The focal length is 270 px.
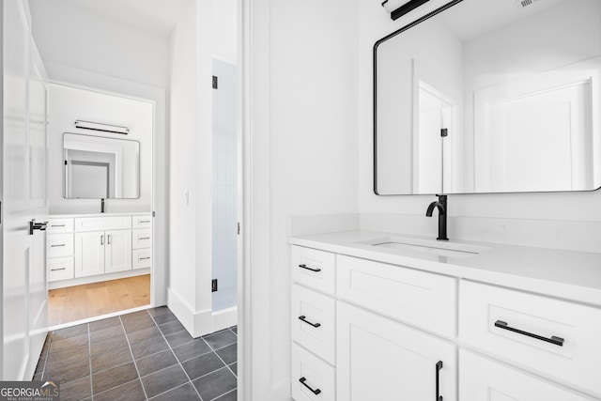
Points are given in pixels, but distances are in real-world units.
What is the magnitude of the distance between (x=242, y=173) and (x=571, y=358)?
3.84 ft

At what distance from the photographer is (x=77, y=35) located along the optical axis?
2.42m

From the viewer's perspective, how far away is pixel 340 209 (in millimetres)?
1574

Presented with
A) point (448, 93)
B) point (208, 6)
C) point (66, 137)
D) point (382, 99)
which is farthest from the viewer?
point (66, 137)

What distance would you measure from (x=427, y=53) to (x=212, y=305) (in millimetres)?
2220

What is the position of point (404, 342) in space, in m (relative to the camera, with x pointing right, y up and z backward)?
(0.33, -0.45, -0.87)

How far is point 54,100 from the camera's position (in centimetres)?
353

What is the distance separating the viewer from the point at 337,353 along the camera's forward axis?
109cm

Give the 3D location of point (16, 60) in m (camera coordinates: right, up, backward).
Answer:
(-1.14, 0.56, -1.09)

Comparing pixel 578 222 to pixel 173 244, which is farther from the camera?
pixel 173 244

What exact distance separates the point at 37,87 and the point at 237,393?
203 centimetres

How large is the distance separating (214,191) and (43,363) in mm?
1520

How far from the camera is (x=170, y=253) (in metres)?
2.70

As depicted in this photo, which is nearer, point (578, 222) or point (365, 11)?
point (578, 222)

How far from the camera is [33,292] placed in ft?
4.94

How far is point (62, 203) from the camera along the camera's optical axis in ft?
11.8

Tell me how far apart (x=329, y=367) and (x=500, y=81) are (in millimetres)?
1373

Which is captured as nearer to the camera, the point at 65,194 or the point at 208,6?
the point at 208,6

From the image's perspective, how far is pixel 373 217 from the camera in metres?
1.59

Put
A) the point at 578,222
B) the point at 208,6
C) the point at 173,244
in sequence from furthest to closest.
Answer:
1. the point at 173,244
2. the point at 208,6
3. the point at 578,222

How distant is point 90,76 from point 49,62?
274 millimetres

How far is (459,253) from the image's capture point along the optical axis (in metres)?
1.12

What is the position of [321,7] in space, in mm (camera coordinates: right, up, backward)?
(114, 1048, -1478)
